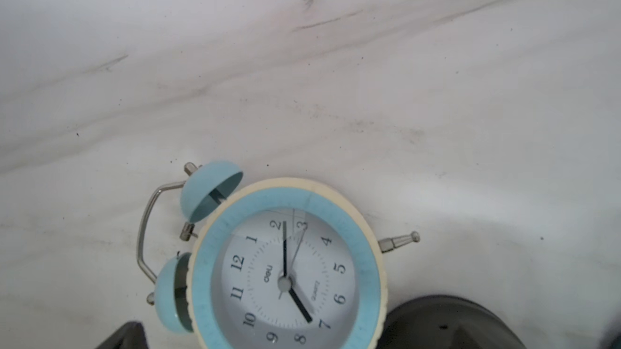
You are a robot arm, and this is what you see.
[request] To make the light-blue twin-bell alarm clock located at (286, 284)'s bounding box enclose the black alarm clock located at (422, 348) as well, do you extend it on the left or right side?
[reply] Right.
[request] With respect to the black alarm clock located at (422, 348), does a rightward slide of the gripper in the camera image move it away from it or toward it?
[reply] Toward it.
